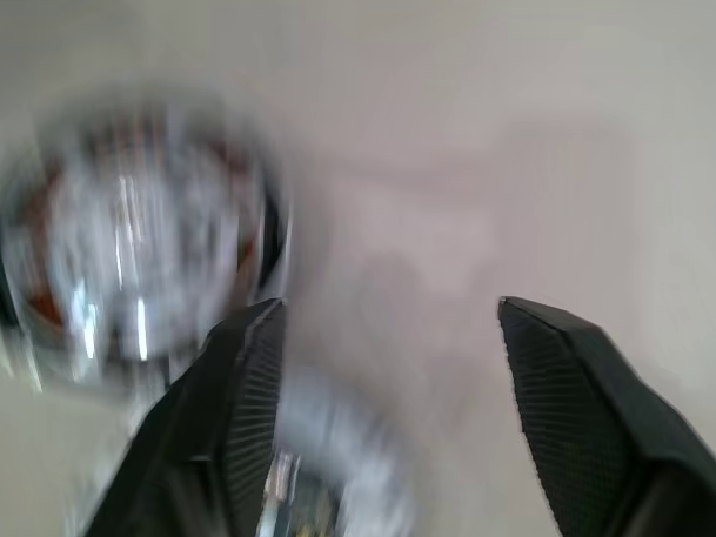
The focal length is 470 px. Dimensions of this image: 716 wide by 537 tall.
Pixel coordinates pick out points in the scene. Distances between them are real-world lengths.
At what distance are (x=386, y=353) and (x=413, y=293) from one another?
0.03 metres

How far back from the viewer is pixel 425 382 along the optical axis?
159mm

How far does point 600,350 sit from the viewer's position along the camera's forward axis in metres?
0.07

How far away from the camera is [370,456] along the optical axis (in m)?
0.15

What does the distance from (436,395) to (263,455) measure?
9.0cm

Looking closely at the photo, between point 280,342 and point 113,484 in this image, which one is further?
point 280,342

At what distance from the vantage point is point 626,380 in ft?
0.22

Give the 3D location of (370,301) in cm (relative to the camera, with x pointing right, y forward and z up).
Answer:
(0.5, 17.1, -1.2)

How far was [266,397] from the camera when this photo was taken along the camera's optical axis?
3.13 inches

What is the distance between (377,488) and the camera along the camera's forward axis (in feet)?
0.49

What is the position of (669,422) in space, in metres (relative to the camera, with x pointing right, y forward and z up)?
(0.042, 0.062, -0.021)

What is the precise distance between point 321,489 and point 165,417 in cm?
10.3

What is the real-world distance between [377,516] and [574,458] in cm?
9.4

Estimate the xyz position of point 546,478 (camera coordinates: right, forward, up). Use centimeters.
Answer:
(3.2, 8.0, -3.6)

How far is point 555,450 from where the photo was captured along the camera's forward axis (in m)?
0.08

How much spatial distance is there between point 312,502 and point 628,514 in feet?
0.36

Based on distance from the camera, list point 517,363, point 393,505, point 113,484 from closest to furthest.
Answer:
1. point 113,484
2. point 517,363
3. point 393,505

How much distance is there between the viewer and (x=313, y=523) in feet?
0.49

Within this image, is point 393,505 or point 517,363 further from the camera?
point 393,505

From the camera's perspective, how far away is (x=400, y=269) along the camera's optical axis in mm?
176

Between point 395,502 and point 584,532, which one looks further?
point 395,502

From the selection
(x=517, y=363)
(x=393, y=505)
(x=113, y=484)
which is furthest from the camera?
(x=393, y=505)
